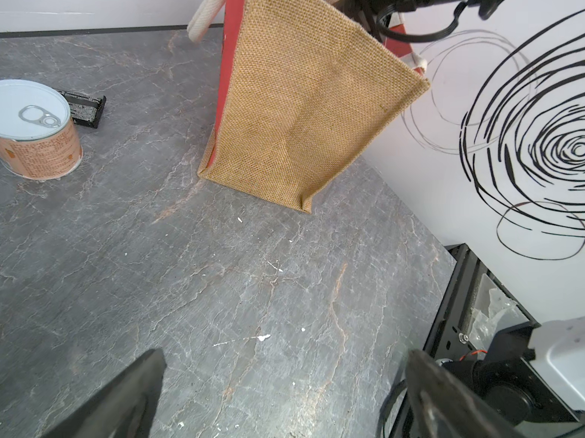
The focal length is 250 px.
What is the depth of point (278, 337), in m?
0.311
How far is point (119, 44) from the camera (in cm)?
42.5
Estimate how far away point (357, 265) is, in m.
0.415
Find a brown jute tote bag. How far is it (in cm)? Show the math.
Location: (316, 86)
Opposite edges: (271, 201), (338, 11)
Size in pixels = √((338 − 271)² + (201 − 11)²) = 201 px
True size ≈ 23.9 cm
Depth = focal length × true size ÷ size in pixels = 250 × 23.9 ÷ 201 = 29.7 cm
